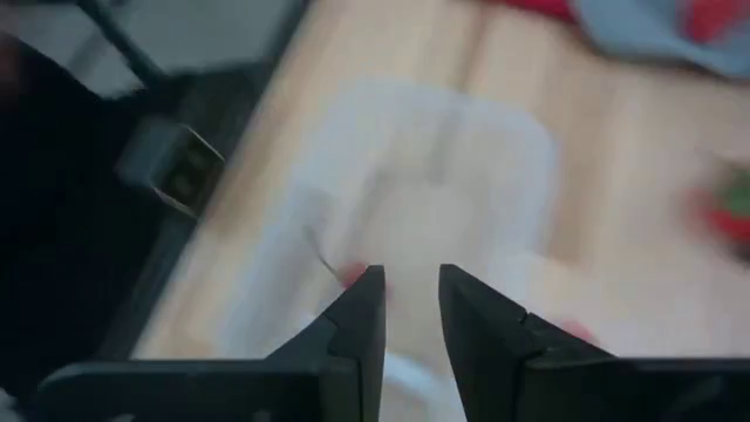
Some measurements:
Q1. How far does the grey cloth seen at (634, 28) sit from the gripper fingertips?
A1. That's about 0.252 m.

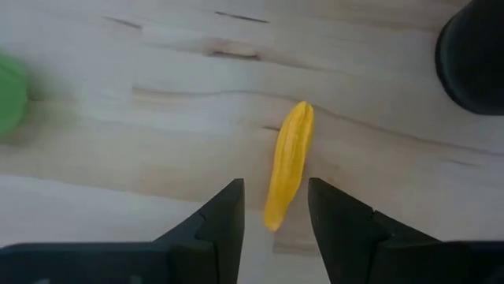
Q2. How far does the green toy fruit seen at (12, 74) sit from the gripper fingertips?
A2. That's about 0.124 m.

